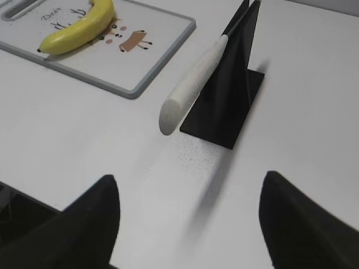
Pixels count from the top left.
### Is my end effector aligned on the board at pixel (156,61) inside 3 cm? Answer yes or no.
No

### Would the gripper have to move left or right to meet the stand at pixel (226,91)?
Right

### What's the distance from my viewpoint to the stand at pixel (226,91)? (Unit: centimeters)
37.3 cm

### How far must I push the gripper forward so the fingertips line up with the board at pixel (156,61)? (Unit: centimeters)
40.0 cm

